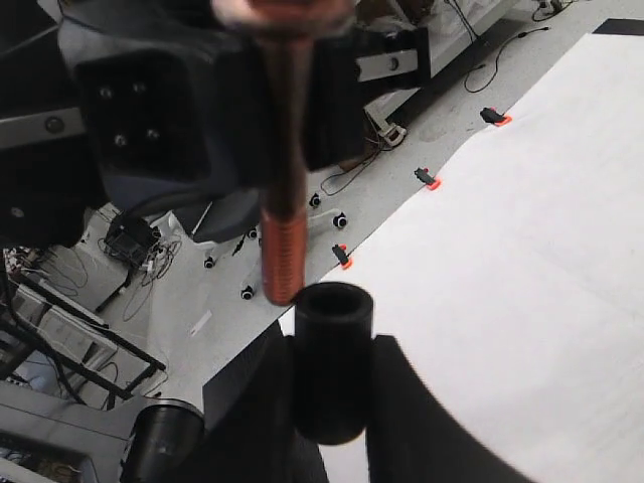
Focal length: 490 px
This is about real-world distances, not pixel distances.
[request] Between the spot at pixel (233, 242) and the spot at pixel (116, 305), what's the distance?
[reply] 1.39 m
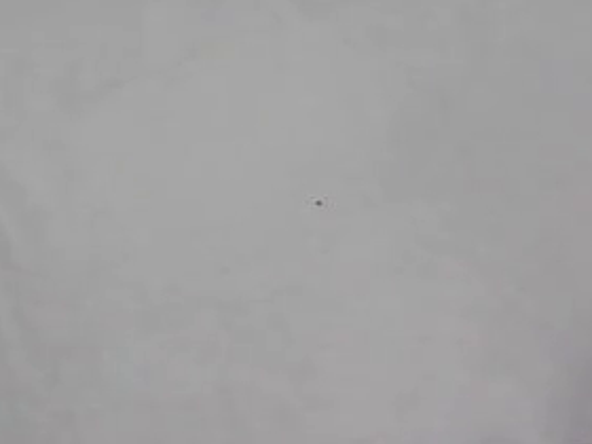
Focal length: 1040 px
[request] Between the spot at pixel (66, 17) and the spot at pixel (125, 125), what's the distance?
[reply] 0.06 m
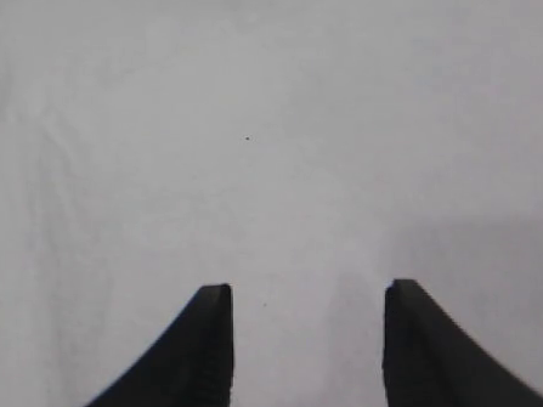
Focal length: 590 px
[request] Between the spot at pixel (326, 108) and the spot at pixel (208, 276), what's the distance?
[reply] 0.09 m
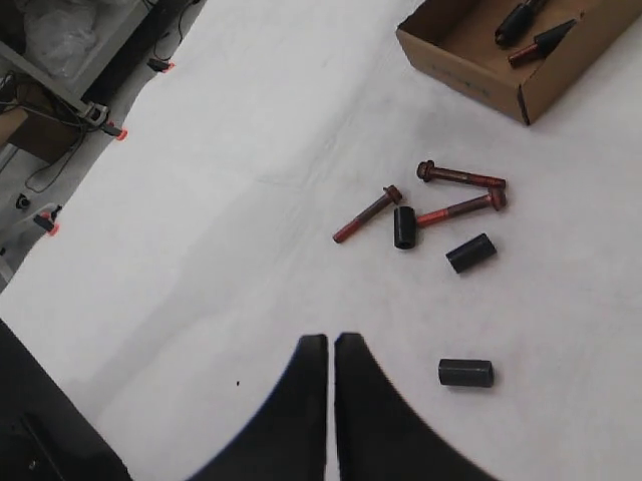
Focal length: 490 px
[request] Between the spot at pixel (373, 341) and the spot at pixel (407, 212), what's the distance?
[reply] 0.11 m
